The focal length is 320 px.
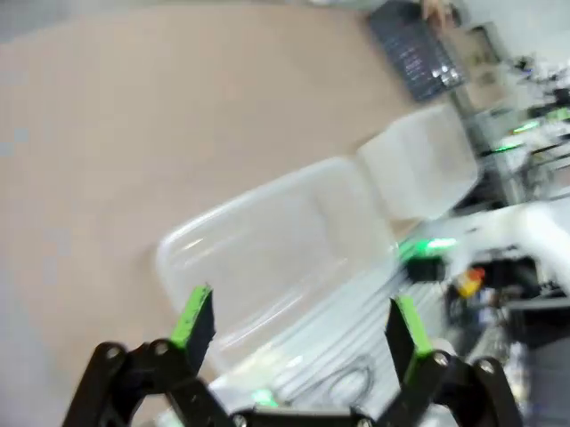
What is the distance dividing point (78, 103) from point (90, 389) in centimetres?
44.0

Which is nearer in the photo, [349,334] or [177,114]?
[177,114]

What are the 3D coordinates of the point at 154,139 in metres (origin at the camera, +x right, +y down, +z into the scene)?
(-0.188, -0.114, 0.432)

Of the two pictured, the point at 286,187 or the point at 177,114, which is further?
the point at 286,187

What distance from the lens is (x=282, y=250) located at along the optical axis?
511 millimetres

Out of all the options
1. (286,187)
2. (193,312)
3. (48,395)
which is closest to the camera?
(193,312)

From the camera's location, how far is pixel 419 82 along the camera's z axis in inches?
28.87

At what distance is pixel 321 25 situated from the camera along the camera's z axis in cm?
68.1

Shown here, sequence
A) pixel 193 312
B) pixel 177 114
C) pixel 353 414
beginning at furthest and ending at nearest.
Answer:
pixel 177 114
pixel 193 312
pixel 353 414

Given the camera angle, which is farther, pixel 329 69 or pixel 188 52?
pixel 329 69

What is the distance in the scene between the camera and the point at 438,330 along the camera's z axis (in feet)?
3.010

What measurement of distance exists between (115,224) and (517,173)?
6.807 feet

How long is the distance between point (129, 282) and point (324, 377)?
494mm

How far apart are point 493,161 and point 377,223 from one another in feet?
4.837

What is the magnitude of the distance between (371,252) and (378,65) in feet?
1.644

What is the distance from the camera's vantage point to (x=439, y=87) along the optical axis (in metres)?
0.707

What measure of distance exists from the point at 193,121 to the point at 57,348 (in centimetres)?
38.1

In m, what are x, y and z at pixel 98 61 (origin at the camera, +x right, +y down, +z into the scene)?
(-0.286, -0.240, 0.397)

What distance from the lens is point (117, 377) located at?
0.081 m

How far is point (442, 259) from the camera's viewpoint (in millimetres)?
856

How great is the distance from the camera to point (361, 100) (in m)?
0.691

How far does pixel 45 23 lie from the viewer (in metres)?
0.347

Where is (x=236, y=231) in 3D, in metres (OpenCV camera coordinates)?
(-0.072, 0.020, 0.475)
